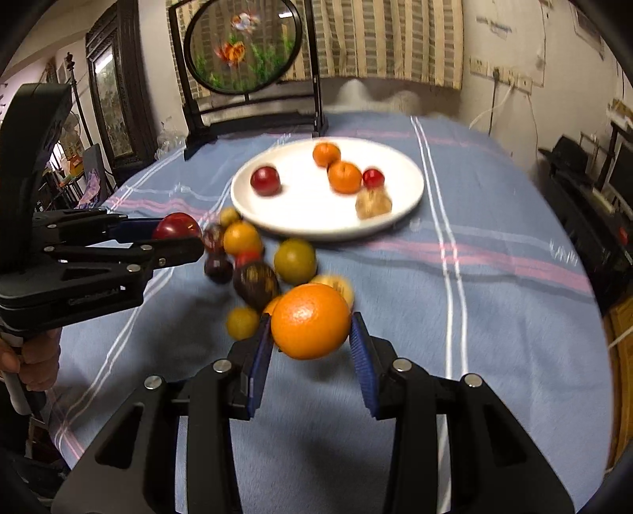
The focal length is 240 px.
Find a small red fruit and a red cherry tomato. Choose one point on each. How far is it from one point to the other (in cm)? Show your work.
Small red fruit: pixel (264, 179), depth ≈ 30.2 cm
Red cherry tomato: pixel (179, 223), depth ≈ 15.3 cm
Offset in the image plane ≈ 8.5 cm
Depth offset = 30.2 - 15.3 = 14.9 cm
Total distance = √(offset in the image plane² + depth offset²) = √(8.5² + 14.9²) = 17.2 cm
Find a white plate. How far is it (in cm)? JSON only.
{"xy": [306, 209], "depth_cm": 29.6}
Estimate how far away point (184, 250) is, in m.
0.138
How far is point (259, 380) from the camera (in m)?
0.081
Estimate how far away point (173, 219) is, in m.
0.153
